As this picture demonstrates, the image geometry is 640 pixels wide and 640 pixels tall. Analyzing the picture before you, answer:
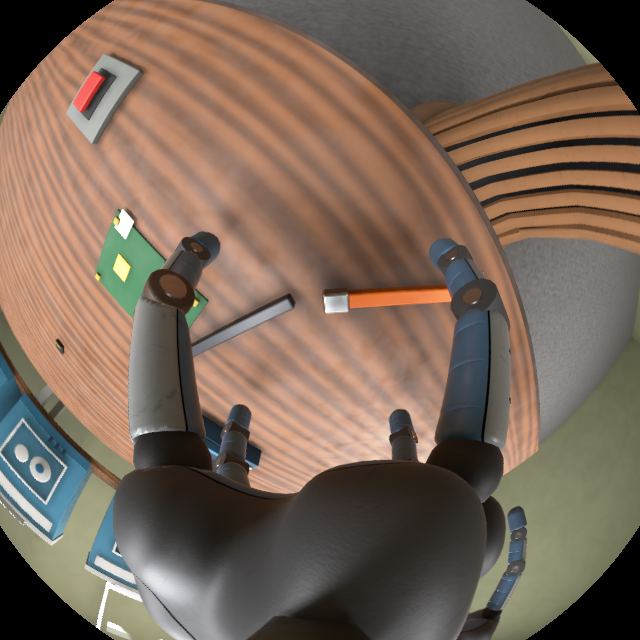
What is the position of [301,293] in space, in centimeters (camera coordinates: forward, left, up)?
(18.2, 1.5, 2.1)

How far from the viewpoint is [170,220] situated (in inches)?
6.01

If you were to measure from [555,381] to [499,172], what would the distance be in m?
2.372

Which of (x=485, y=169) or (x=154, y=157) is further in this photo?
(x=485, y=169)

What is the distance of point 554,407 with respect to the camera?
1.557 metres

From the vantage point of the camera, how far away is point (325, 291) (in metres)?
0.174

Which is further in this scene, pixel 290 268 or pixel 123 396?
pixel 123 396

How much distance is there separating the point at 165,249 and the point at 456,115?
0.668 meters

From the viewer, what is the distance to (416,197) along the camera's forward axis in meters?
0.145

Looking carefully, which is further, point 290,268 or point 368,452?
point 368,452

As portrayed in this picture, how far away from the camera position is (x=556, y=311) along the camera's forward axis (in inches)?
40.36

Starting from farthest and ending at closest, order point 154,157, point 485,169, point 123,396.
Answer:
point 485,169
point 123,396
point 154,157

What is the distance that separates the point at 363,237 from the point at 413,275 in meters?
0.052

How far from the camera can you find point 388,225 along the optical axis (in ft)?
0.513

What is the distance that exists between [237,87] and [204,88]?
0.031m

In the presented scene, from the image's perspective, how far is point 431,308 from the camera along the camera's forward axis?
0.186 metres

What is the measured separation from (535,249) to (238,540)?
1.576m

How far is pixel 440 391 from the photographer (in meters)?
0.231

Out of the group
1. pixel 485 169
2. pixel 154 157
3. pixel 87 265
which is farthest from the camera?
pixel 485 169

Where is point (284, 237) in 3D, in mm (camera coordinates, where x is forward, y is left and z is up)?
(162, 26, 62)

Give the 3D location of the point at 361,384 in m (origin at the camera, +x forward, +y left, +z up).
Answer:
(0.224, -0.042, -0.066)

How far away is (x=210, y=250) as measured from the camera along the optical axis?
0.389ft

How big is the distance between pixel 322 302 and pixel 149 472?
0.165 metres
